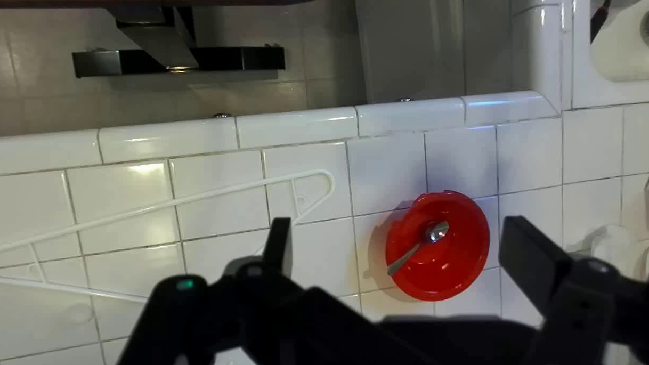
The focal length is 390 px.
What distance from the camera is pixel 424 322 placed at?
0.097 meters

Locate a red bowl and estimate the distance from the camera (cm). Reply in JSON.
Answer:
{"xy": [461, 261], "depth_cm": 54.1}

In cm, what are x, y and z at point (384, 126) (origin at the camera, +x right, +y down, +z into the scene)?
(7.9, -7.3, 51.2)

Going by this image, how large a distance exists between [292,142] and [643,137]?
539mm

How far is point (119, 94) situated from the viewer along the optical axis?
1204 mm

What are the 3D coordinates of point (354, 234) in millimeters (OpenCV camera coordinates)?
(40, 70, 525)

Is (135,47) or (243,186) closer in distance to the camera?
(243,186)

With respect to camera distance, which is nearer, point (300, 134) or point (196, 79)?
point (300, 134)

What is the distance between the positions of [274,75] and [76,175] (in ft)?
3.017

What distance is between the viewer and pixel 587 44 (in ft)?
1.826

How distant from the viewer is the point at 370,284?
54.1cm

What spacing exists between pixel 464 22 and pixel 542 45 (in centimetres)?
19.0

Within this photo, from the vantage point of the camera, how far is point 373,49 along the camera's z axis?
1141 millimetres

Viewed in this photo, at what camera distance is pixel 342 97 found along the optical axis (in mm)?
1348

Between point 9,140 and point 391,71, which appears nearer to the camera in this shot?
point 9,140

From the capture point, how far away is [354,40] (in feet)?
4.365

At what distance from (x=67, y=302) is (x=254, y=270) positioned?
0.470m

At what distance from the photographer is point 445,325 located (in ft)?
0.310
